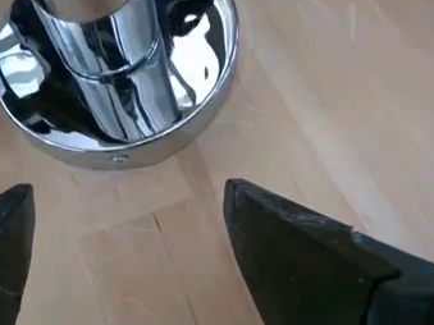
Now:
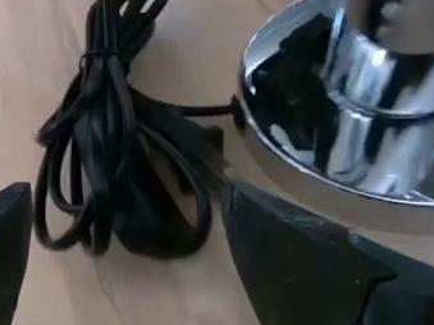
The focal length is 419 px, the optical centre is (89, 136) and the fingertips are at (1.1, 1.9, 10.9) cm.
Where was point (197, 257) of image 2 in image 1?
out of view
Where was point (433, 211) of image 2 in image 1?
[98, 154]
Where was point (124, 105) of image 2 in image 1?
out of view
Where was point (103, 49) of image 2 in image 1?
out of view
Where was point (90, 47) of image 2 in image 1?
out of view
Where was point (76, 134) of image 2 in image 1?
out of view
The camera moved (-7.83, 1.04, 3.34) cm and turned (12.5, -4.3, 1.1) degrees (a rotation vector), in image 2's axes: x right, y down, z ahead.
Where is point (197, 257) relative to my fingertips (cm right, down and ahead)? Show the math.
Same point in image 1: out of view, so can't triangulate
Estimated depth ≈ 13.9 cm
Right of the camera = (x - centre x) · depth / focal length = (197 - 89) · 13.9 / 419 = 3.6 cm
Down from the camera = (y - centre y) · depth / focal length = (257 - 136) · 13.9 / 419 = 4.0 cm
Offset = (right, down, depth) - fingertips = (3.6, 4.0, 13.9) - (1.1, 1.9, 10.9) = (2.5, 2.1, 3.0) cm
Between the fingers? no
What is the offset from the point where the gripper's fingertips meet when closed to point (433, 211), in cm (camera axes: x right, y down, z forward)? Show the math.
Same point in image 1: (98, 154)
Lens distortion: small
Without the rotation = (98, 154) rotated by (-12.5, 4.3, -1.1) degrees = (132, 248)
Disparity in x = 132 - 433 = -301 px
Pixels from centre = 132 - 89 = 43 px
Depth = (focal length · move right - pixels from centre · move ahead) / disparity = (419 · (-7.83) - 43 · 3.34) / (-301) = (-3280.77 - 143.62) / (-301) = -3424.39 / (-301) = 11.4 cm
Right of the camera ≈ 9.5 cm
Down from the camera ≈ 2.1 cm
Offset = (right, down, depth) - fingertips = (9.5, 2.1, 11.4) - (1.1, 1.9, 10.9) = (8.4, 0.2, 0.5) cm
Between the fingers? no
